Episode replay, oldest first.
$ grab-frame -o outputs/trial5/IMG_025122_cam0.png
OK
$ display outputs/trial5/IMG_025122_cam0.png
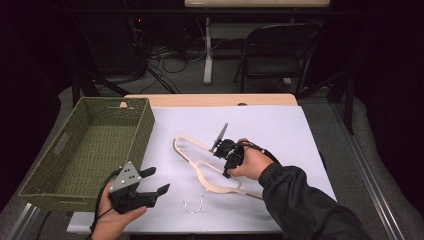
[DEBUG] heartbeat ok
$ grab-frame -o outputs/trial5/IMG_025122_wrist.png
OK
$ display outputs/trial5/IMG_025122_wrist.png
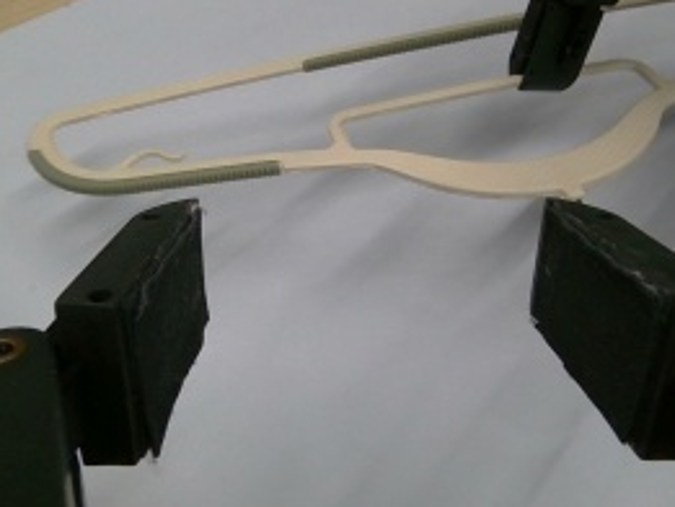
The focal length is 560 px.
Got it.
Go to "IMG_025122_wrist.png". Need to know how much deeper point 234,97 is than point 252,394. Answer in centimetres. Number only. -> 12.4
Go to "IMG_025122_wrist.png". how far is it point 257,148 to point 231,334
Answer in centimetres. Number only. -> 12.0
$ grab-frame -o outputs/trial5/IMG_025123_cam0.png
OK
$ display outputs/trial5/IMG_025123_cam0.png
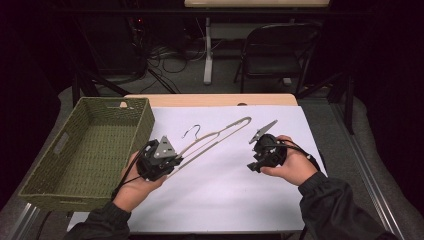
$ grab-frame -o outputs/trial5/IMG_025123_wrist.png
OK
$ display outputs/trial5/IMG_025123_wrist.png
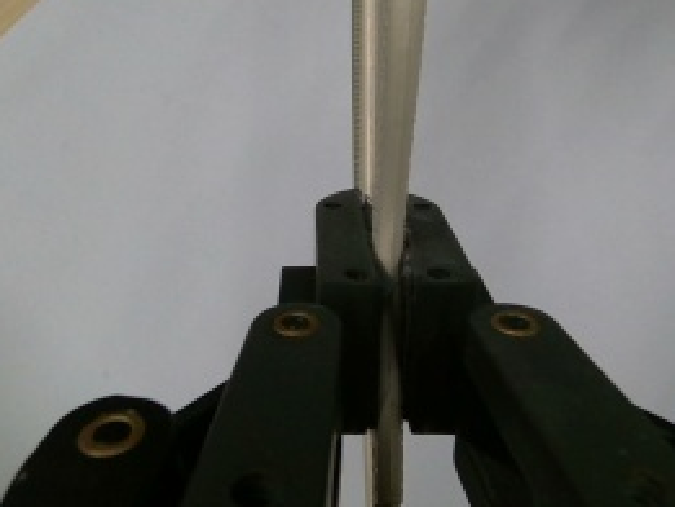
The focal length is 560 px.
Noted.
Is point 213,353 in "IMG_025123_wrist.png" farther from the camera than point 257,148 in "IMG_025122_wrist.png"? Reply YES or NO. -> NO
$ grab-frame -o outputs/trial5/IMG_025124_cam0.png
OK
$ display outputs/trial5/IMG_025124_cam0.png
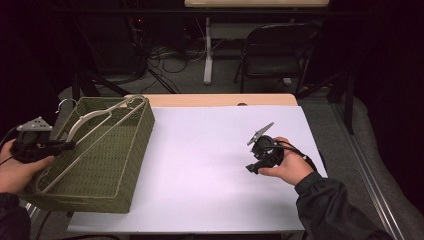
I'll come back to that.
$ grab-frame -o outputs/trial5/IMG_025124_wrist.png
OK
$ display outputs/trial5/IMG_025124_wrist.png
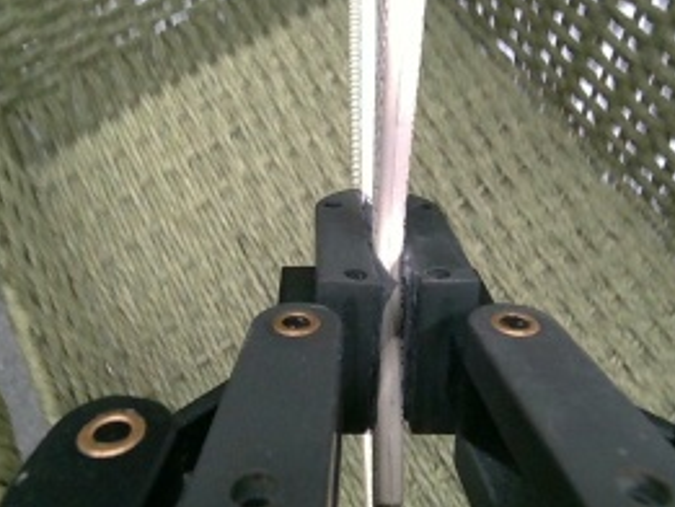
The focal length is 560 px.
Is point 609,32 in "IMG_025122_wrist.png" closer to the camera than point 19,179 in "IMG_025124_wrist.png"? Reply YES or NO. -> NO
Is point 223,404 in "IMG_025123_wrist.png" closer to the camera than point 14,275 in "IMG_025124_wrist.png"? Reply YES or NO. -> YES
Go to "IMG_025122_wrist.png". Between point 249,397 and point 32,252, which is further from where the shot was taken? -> point 32,252
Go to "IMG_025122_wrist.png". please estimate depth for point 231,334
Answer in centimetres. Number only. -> 23.6
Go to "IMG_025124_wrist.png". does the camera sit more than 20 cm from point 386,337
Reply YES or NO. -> NO
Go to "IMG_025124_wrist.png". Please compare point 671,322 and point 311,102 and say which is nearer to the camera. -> point 671,322
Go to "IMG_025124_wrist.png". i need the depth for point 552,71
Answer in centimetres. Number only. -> 26.9
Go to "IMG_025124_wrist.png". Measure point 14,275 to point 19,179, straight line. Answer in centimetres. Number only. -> 8.7
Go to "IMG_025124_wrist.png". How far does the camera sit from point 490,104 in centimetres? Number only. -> 28.8
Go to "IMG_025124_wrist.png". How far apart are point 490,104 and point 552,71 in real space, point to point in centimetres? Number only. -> 3.3
